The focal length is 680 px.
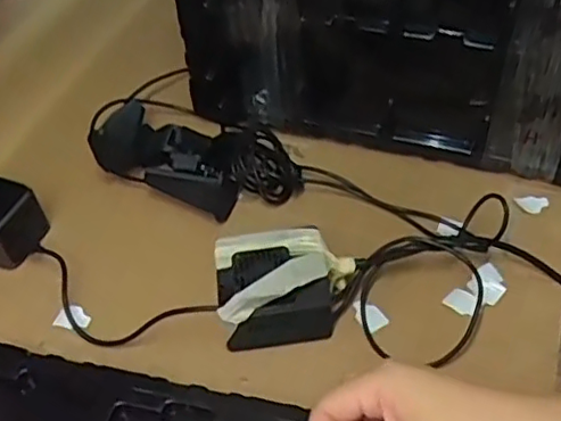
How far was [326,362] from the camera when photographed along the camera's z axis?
46.8 centimetres

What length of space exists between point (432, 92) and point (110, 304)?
1.149 ft

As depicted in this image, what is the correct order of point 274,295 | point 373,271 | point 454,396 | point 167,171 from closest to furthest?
1. point 454,396
2. point 274,295
3. point 373,271
4. point 167,171

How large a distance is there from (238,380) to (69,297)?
149mm

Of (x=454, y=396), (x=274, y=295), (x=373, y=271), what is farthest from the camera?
(x=373, y=271)

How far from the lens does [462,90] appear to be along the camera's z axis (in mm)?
629

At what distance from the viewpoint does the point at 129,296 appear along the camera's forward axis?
20.37 inches

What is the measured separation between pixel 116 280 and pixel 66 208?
0.302 feet

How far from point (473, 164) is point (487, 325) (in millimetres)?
158

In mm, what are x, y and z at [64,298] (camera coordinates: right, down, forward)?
(-160, 65, 509)

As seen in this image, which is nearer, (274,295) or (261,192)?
(274,295)

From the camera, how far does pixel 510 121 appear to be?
2.066 ft

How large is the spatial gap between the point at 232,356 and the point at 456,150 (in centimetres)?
25.9

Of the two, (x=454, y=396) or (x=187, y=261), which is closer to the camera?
(x=454, y=396)

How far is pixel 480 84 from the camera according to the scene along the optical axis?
0.62 meters

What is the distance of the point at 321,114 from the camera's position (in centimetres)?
60.5

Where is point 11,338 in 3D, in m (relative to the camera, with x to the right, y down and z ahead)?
(-0.199, 0.095, 0.511)

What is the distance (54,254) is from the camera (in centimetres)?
53.3

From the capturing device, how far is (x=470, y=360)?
45.9 cm

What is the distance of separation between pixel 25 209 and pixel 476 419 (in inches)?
14.87

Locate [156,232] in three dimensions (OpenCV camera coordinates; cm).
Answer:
(-10.0, 1.8, 55.1)

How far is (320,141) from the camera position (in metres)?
0.62
